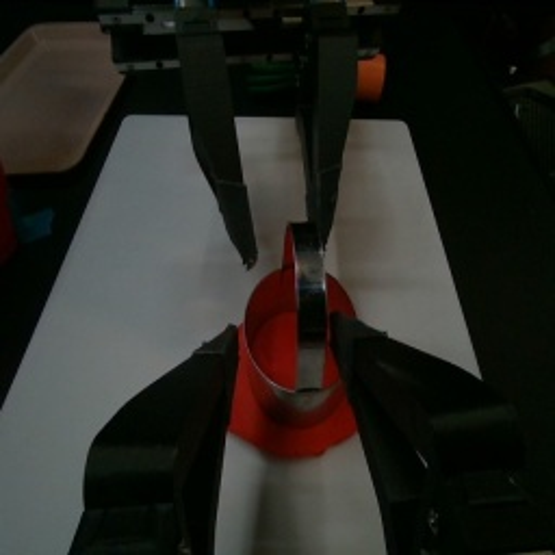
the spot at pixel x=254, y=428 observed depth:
17.6 cm
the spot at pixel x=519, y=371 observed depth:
20.5 cm
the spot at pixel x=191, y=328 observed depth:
22.1 cm
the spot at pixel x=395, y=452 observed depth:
10.9 cm
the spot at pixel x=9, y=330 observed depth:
21.9 cm
